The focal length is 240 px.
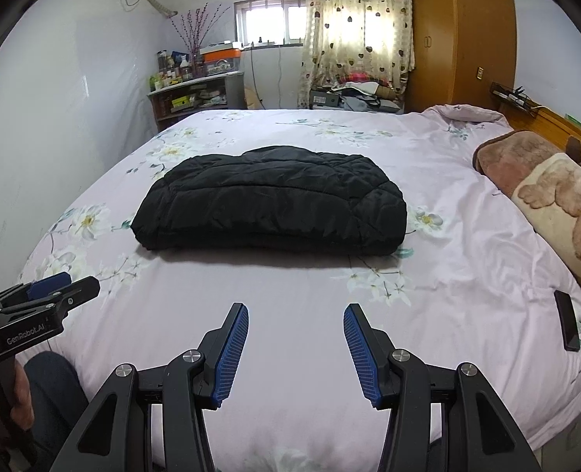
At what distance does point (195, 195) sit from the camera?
387mm

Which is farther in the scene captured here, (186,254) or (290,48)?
(290,48)

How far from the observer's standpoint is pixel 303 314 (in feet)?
1.078

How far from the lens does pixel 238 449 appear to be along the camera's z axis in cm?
18.4

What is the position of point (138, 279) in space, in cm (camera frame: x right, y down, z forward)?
(-27.9, 7.6, 37.0)

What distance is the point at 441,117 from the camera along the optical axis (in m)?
1.089

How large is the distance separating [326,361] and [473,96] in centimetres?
169.0

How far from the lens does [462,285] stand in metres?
0.330

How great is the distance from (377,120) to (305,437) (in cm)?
126.5

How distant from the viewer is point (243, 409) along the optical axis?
8.83 inches

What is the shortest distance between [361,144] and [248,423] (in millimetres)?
850

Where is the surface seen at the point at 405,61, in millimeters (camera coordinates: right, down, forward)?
(934, -1467, 1425)

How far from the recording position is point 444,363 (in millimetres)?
244

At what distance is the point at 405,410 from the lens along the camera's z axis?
0.047 metres

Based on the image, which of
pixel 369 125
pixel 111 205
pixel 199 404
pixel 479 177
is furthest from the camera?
pixel 369 125

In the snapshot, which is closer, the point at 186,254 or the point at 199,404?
the point at 199,404

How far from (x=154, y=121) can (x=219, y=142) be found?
1.382 m

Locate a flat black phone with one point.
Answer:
(567,321)
